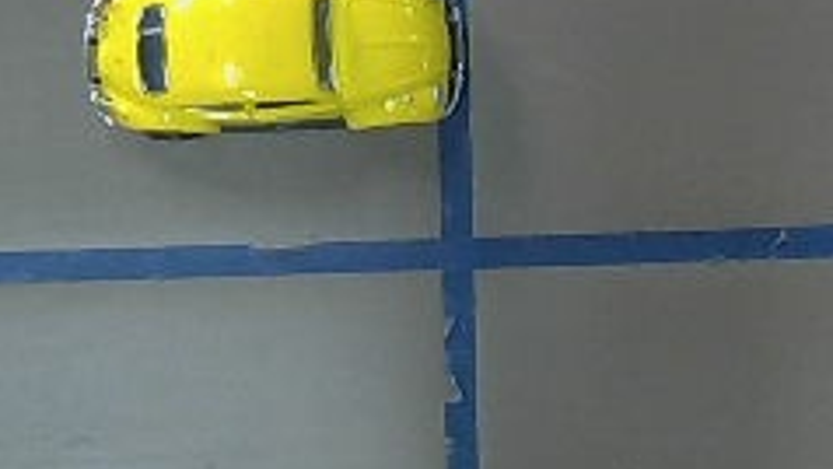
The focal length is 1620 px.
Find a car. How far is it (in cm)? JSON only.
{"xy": [278, 57], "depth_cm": 46.4}
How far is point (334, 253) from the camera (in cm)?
50.6
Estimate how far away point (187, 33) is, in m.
0.464
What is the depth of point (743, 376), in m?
0.508
